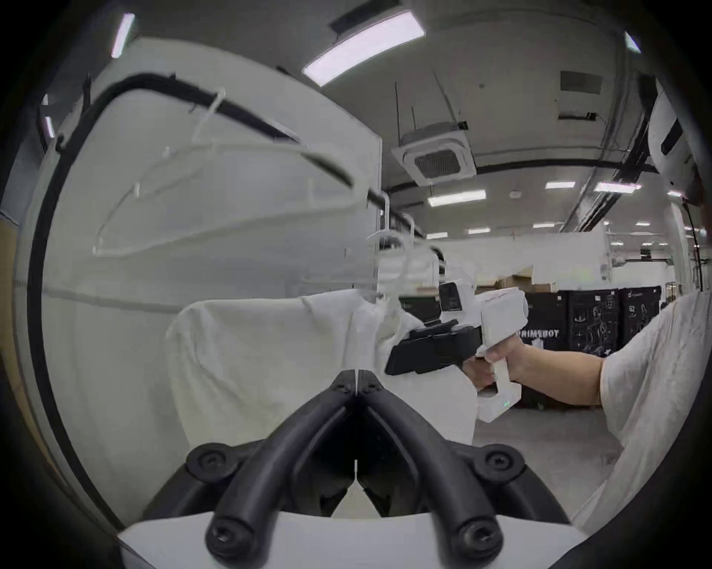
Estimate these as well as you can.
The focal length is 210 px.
Could you figure out which of point (336,195) and point (508,195) is farther away? Return JSON.
=> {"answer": "point (508,195)"}
From point (508,195), how far is point (247,252) in millimetres? Roughly is fine. Return JSON.
=> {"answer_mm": 4556}
Please give distance of point (535,337) from point (336,195). Use millimetres. Roughly is fine. Return JSON.
=> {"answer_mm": 2416}
Next, the distance between point (506,256) and point (196,243). Use millimetres. Roughly is fine. Return JSON.
=> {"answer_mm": 5060}
I need to know which is nearer the camera, point (196,243) or point (506,256). Return JSON.
=> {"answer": "point (196,243)"}
I'd like to know which is nearer the camera: point (247,252) or point (535,337). Return JSON.
=> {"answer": "point (247,252)"}
Guess how far point (343,120) is from the lens. Use millimetres. Roughly is fine. Return JSON.
=> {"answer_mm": 678}
